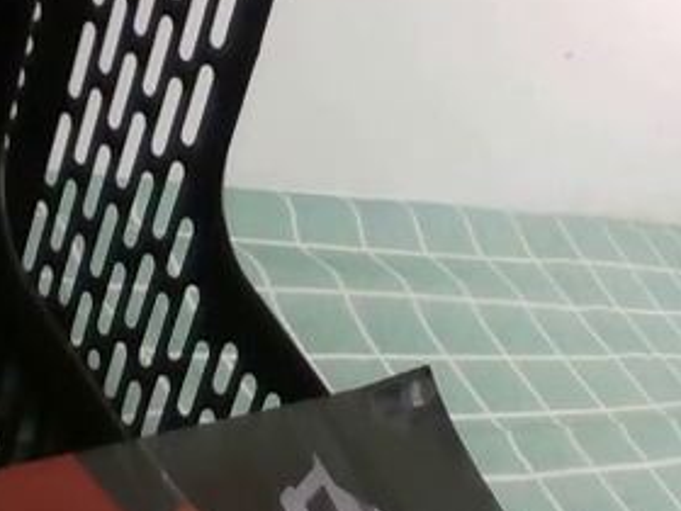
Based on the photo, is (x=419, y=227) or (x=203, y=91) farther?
(x=419, y=227)

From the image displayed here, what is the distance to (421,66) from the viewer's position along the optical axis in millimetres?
853

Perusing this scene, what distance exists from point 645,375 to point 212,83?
488 mm

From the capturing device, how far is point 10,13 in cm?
56.3

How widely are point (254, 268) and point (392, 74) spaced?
15.1 cm

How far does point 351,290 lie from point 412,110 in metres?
0.13

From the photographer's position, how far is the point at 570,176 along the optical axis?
3.399 feet

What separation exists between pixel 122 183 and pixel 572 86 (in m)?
0.47

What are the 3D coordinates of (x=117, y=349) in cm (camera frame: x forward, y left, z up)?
(56.2, 8.3, -3.5)

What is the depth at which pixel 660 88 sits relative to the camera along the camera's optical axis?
1022 mm

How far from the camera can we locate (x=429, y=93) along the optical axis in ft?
2.87

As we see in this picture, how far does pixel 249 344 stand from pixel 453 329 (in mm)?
334

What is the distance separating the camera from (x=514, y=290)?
92.0 centimetres

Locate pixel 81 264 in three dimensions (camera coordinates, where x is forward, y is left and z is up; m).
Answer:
(0.572, 0.098, -0.004)

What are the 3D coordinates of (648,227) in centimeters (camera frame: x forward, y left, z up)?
(114.8, -24.0, 2.3)

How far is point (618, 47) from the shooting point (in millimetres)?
955

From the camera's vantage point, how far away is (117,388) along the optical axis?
55.6 cm

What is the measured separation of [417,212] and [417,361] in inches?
6.59

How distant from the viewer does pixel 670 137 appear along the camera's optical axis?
42.52 inches

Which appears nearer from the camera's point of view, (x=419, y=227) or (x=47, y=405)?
(x=47, y=405)
